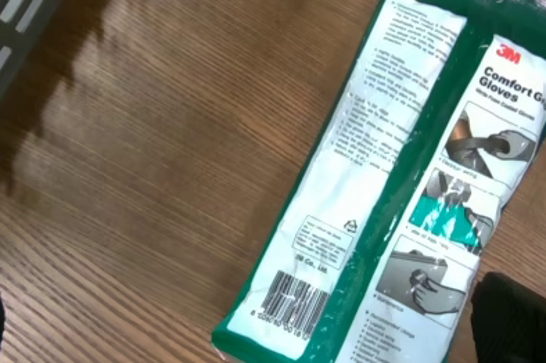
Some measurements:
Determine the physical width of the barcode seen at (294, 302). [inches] 1.4 in.
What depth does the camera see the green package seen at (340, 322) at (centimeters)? 27.0 cm.
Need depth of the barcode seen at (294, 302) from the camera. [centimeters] 26.8 cm.
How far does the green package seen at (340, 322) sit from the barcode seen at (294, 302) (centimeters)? 3.1 cm.
